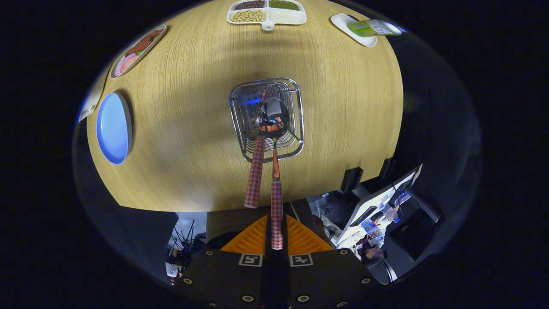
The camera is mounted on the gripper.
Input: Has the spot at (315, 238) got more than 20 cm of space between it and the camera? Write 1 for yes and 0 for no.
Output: 0
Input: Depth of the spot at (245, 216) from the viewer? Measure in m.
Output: Approx. 0.331 m.
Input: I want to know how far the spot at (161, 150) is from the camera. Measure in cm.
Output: Approx. 21.8 cm.
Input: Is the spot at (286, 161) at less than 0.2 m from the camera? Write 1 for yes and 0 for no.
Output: 0
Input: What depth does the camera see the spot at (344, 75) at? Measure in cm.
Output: Approx. 21.8 cm.
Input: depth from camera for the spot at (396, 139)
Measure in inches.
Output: Approx. 13.8 in.
